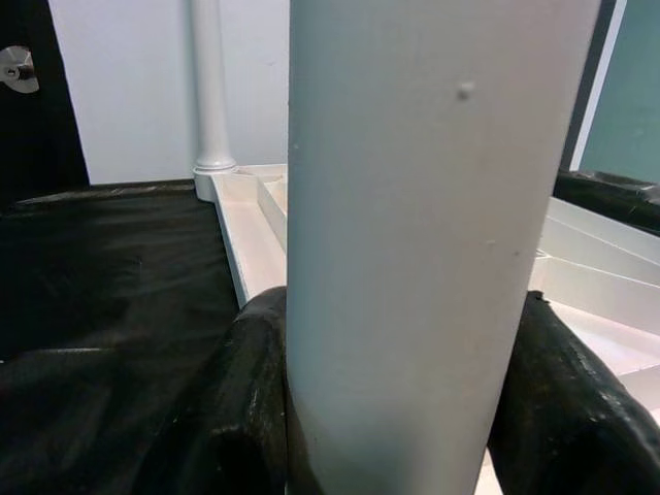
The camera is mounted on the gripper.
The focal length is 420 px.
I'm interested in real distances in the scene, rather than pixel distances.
1. Pixel [427, 450] is how far from pixel [443, 448]?
0.3 centimetres
2. Estimate the camera's range to pixel [89, 38].
51.1 centimetres
3. How far away does pixel [443, 448] sit from the point where this was shot?
6.5 centimetres
4. How far from the camera would you say pixel [302, 64] is?
5.8 centimetres
5. i need the depth for pixel [426, 383]
6.0 centimetres
6. How far away from the viewer does pixel [547, 359] sit?
6.1 centimetres
